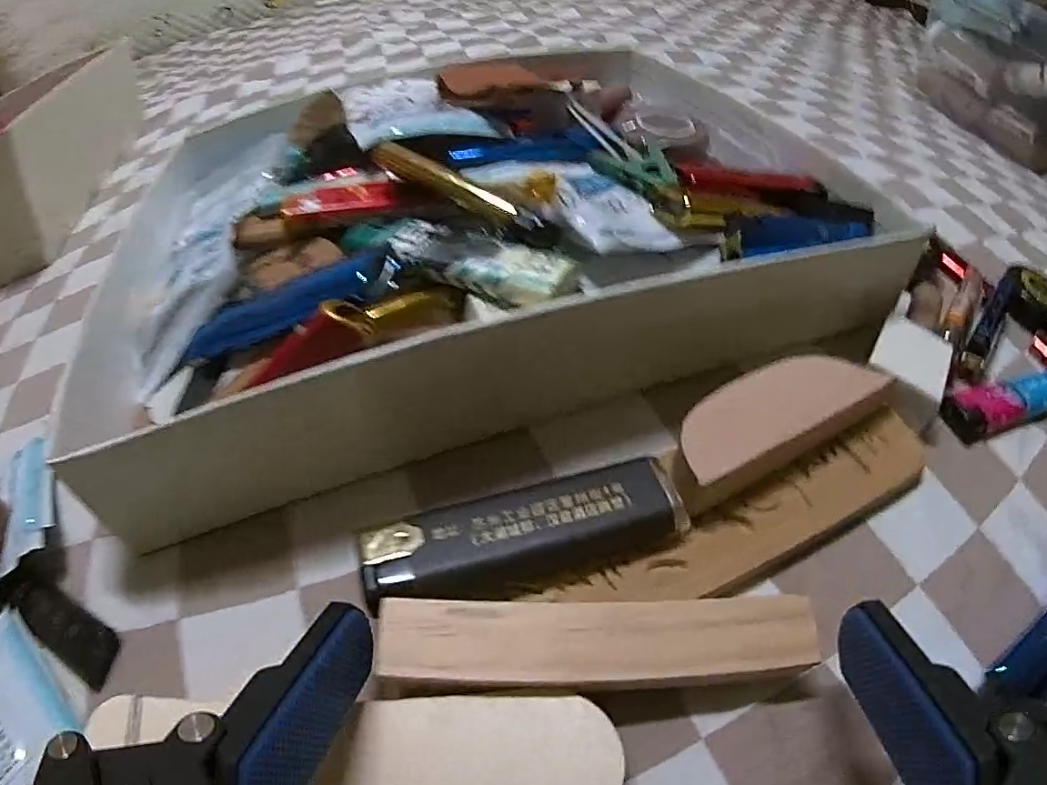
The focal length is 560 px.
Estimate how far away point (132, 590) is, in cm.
12.0
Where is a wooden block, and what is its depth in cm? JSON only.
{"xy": [596, 643], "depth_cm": 11.1}
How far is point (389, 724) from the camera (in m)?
0.099
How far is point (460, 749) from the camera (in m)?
0.098
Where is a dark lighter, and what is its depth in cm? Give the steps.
Location: (529, 539)
Edge pixels: (362, 579), (678, 498)
Span in pixels = sqrt((678 - 362)^2 + (579 - 498)^2) = 326 px
True span: about 7.9 cm
Depth = focal length * true span / span in pixels = 560 * 7.9 / 326 = 13.6 cm
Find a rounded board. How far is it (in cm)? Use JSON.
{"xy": [443, 776], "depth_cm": 9.4}
